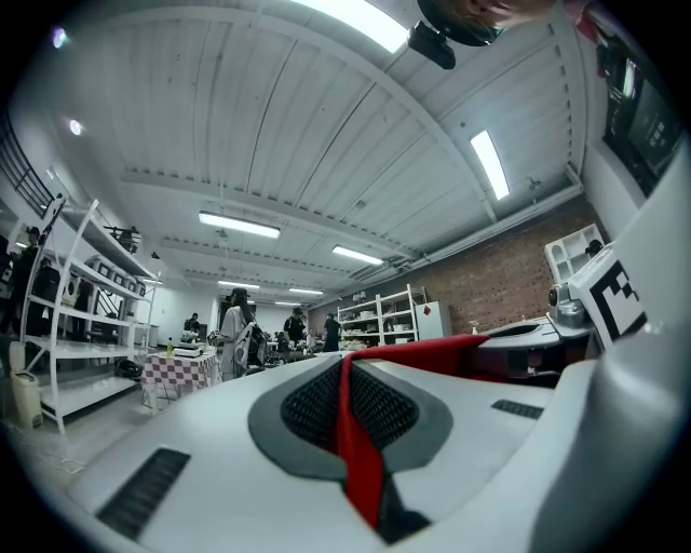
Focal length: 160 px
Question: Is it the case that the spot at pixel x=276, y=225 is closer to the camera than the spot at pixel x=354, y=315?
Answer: Yes.

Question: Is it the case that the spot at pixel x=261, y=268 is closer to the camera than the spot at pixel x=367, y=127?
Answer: No.

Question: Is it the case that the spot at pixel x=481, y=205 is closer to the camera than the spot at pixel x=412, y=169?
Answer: No.

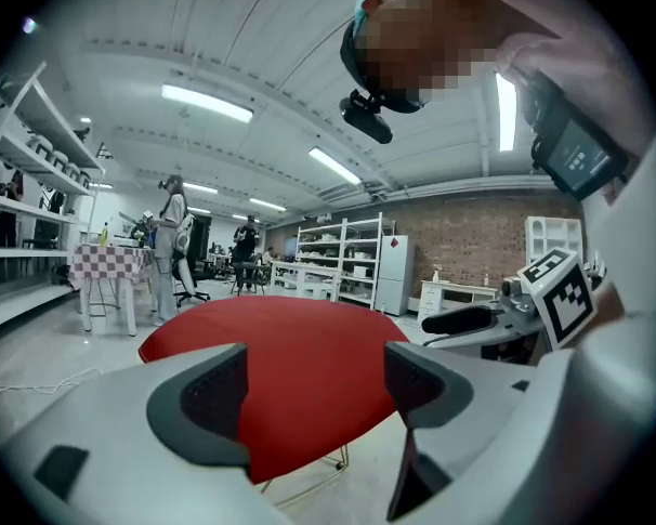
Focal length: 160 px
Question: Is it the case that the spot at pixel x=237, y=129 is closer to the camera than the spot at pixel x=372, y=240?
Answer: Yes.

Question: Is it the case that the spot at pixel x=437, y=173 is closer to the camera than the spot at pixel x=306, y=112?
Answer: No.

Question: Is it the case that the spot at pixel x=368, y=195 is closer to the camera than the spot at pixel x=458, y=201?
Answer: No.

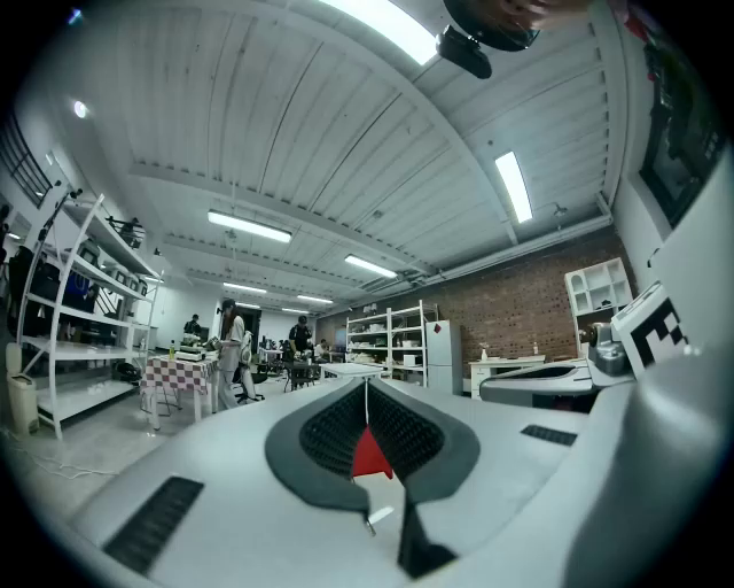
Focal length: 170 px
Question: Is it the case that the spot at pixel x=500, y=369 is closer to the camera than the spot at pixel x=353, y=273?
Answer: Yes.

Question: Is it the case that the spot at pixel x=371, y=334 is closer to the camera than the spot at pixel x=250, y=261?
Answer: No.

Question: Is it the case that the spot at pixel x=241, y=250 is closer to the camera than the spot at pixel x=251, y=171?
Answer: No.

